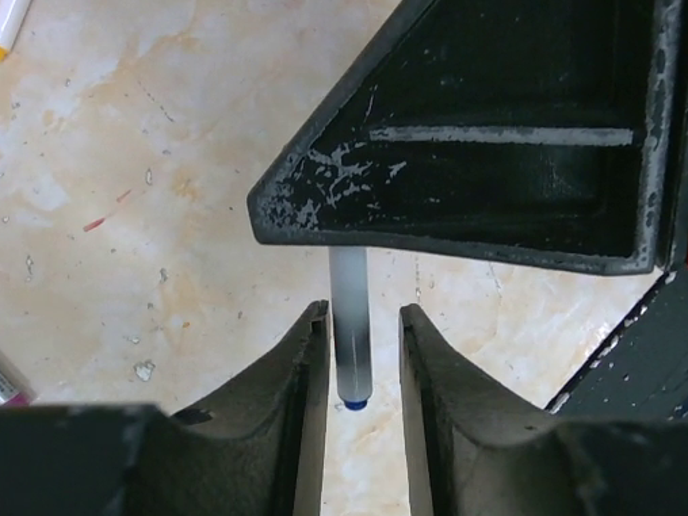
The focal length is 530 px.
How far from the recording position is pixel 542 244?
0.095m

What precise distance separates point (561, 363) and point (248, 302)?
164 mm

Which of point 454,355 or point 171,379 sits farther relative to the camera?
point 171,379

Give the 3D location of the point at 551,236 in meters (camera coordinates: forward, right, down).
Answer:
(0.095, 0.038, -0.004)

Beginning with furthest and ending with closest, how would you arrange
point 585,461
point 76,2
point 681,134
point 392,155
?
1. point 76,2
2. point 392,155
3. point 681,134
4. point 585,461

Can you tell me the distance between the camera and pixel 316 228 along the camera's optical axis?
0.367ft

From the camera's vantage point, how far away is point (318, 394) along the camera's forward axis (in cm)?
10.5

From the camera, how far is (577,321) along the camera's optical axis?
10.72 inches

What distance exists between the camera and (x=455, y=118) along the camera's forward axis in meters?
0.095

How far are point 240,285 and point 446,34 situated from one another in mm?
172

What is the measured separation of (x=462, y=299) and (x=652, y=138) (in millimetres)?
188

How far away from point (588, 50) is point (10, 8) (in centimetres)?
21.7

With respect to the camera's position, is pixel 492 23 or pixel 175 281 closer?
pixel 492 23

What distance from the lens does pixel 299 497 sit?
0.258 ft

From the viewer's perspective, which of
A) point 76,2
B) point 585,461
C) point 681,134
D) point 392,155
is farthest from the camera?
point 76,2

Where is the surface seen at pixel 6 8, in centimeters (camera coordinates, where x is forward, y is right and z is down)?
(20.5, -13.0, -9.6)

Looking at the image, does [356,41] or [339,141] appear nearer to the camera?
[339,141]

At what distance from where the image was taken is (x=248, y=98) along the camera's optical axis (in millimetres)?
232

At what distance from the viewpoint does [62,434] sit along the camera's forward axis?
35mm

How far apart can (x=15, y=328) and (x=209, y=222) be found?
9.2 cm

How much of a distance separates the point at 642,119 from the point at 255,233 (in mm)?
77

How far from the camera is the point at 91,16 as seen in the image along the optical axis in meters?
0.218

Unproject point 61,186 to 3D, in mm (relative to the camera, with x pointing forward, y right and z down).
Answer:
(224, -118, -30)
